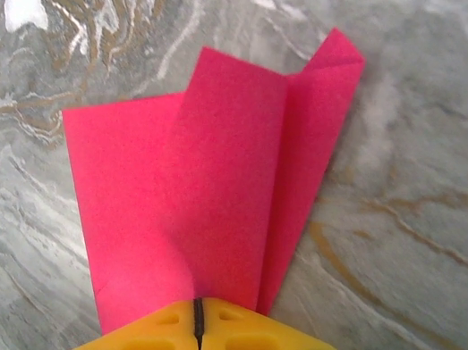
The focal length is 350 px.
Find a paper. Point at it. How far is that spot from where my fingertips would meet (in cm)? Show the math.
Where the fingertips would meet: pixel (200, 318), depth ≈ 9.3 cm
Paper: pixel (198, 180), depth ≈ 8.3 cm
Ahead = object depth − fingertip depth = 8.3 − 9.3 = -1.0 cm
Right of the fingertips ≈ -0.1 cm
Down from the fingertips ≈ -3.7 cm
Straight-line distance = √(ahead² + right² + down²) = √((-1.0)² + (-0.1)² + (-3.7)²) = 3.8 cm
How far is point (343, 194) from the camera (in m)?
0.07
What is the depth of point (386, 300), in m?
0.07
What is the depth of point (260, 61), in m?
0.07
